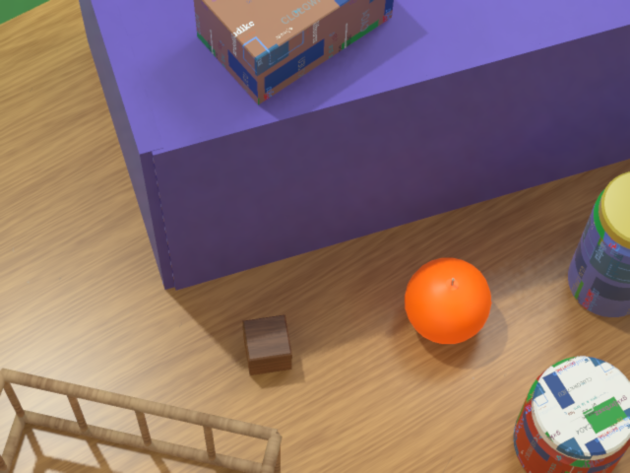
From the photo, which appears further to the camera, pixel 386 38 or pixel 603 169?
pixel 603 169

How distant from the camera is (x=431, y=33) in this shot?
108.9cm

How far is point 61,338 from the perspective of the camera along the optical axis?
4.040 feet

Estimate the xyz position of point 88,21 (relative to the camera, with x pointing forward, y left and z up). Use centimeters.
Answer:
(123.9, 19.4, 18.4)

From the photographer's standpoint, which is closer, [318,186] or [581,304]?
[318,186]

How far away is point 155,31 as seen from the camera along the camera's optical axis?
1086 millimetres

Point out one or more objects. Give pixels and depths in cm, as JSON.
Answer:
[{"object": "jar", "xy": [574, 419], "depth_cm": 110.8}]

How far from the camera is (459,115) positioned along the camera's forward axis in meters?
1.137

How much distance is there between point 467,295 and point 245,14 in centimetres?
31.4

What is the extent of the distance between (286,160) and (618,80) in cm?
28.3

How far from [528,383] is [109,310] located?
0.362m

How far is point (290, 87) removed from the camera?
106.7cm

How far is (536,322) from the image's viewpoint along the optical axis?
1.245 meters

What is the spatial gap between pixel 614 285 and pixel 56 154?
50.9 cm

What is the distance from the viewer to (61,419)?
1.188m

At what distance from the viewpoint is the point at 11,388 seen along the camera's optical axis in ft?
3.717

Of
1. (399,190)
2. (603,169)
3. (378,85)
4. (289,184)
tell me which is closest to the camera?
(378,85)

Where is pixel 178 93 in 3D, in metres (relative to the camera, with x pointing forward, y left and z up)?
(1.063, 0.100, 0.105)
